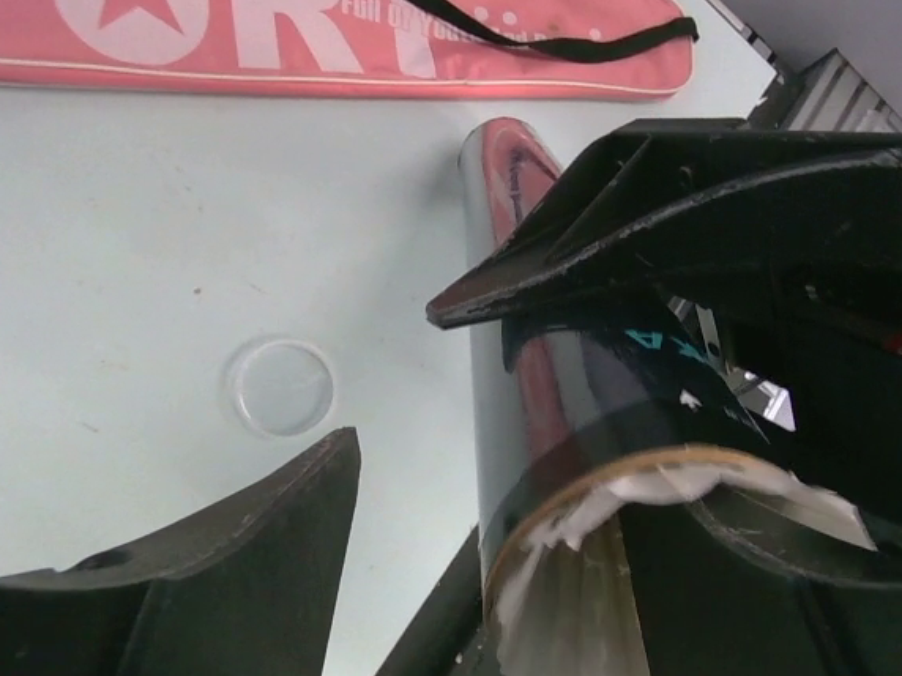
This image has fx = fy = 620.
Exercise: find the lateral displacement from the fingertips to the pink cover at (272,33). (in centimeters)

The left-right offset of the pink cover at (272,33) with respect to the end effector is 15.1 cm left.

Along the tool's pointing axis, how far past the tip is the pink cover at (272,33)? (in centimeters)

The along-axis distance from the fingertips to the pink cover at (272,33) works out to 36.9 cm.

